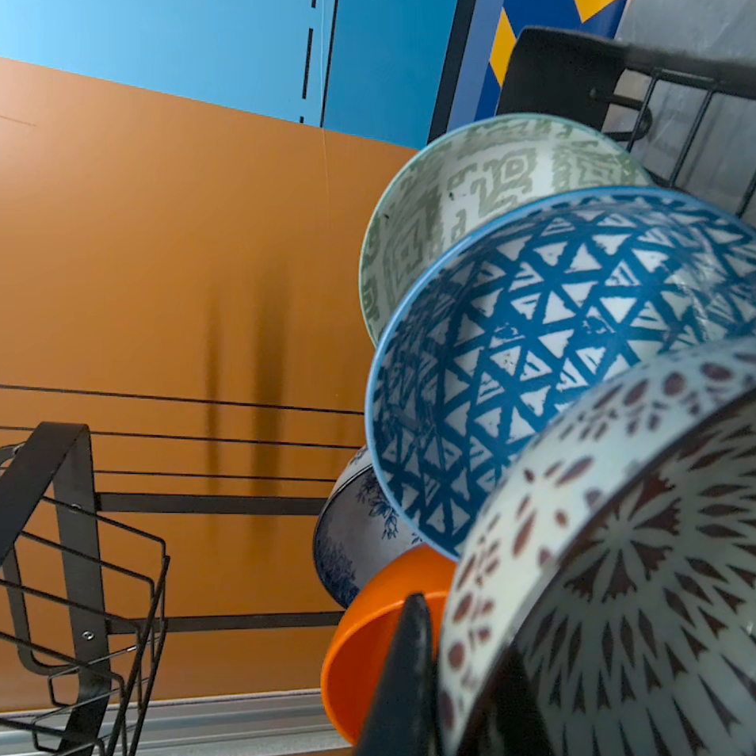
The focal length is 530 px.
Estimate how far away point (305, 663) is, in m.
0.594
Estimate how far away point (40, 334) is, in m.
0.348
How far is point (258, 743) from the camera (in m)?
0.590
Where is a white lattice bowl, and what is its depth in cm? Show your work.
Pixel: (510, 160)
Opposite edges: (360, 267), (596, 131)
Apparent span = sqrt((596 - 360)^2 + (267 - 131)^2) = 272 px
Physical span ≈ 9.4 cm
Depth = focal length * physical span / apparent span = 530 * 9.4 / 272 = 18.3 cm
